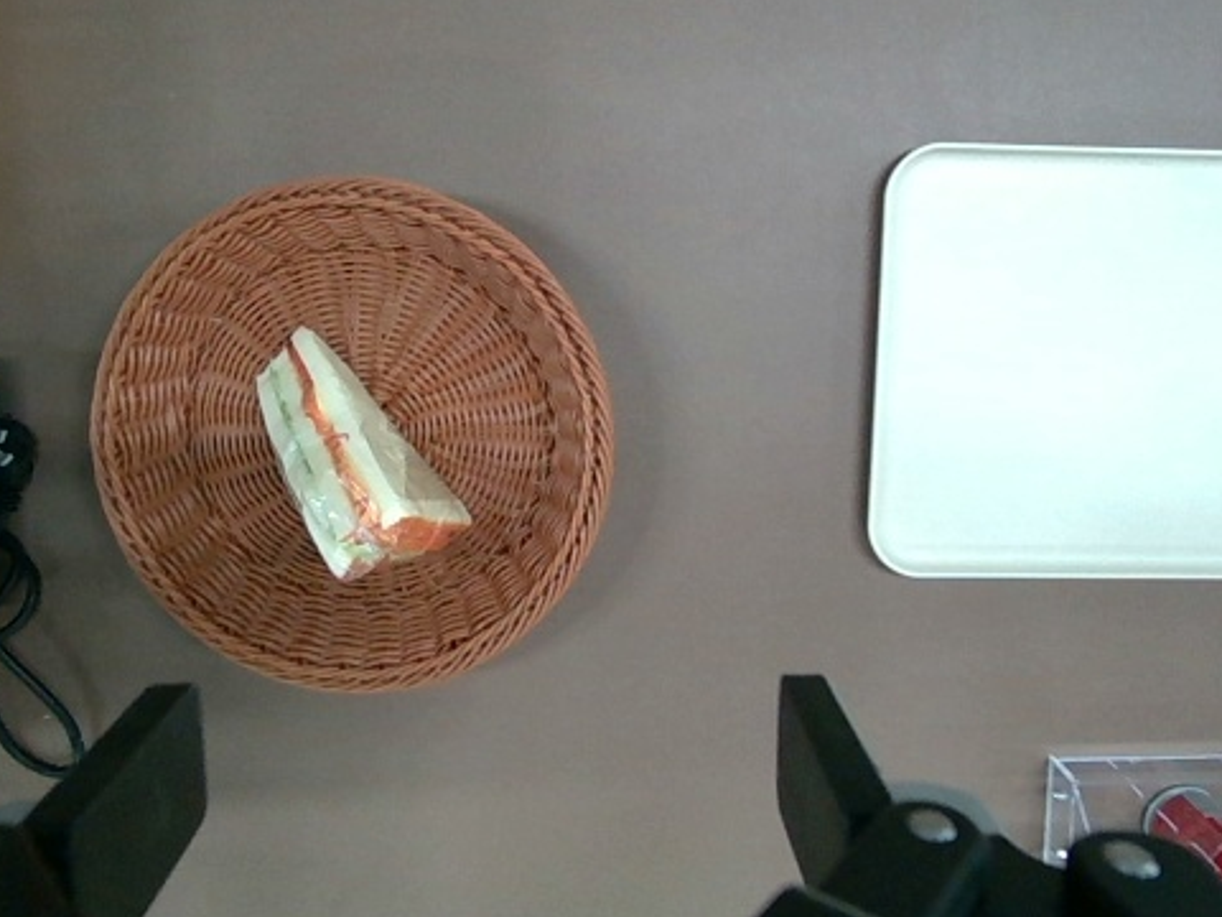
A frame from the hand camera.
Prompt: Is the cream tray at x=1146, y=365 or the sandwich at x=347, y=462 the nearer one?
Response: the sandwich

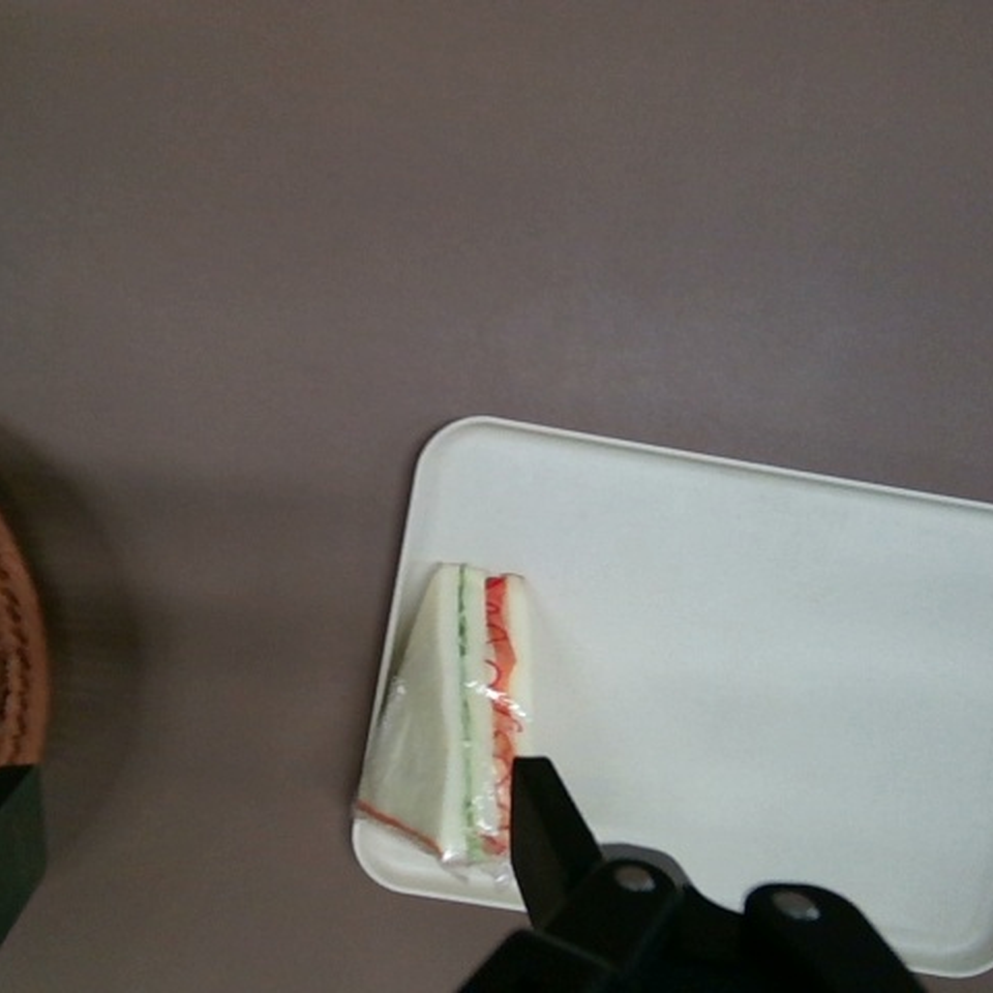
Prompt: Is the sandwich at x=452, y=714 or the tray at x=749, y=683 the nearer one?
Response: the sandwich

